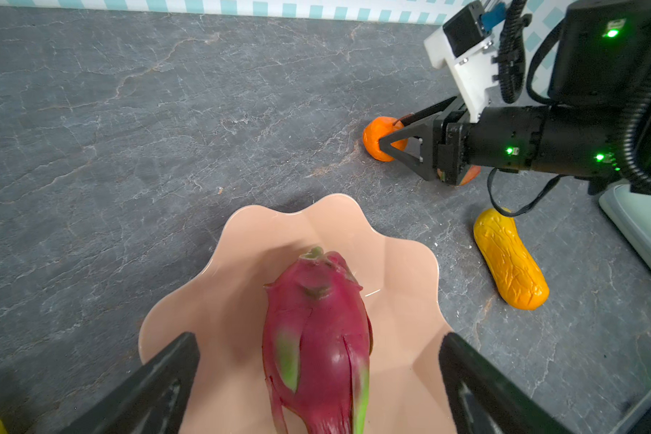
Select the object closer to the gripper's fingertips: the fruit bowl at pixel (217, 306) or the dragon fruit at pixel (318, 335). The dragon fruit.
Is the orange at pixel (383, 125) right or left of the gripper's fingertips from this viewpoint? Right.
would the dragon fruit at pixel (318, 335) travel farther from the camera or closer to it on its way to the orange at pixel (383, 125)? Farther.
